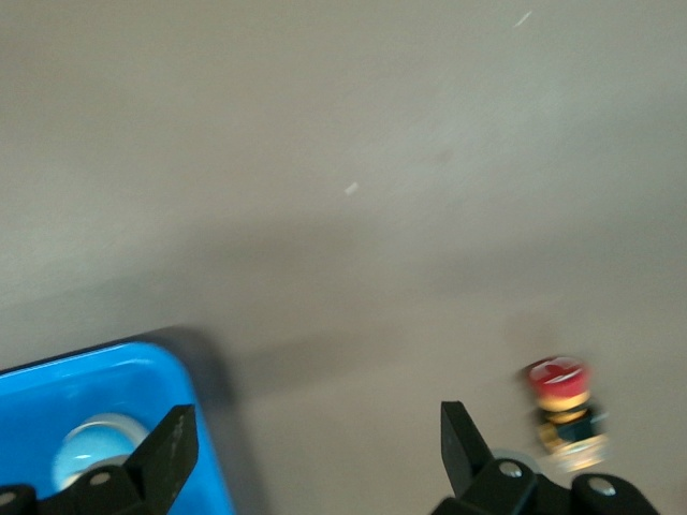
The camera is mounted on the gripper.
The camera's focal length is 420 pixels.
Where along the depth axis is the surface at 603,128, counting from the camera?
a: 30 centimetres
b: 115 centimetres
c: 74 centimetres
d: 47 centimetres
a
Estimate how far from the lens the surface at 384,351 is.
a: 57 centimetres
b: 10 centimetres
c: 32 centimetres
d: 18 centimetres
c
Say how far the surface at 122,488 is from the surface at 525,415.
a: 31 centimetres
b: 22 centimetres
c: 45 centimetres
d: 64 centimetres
a
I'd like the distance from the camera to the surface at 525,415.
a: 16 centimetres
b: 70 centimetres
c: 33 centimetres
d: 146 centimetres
c
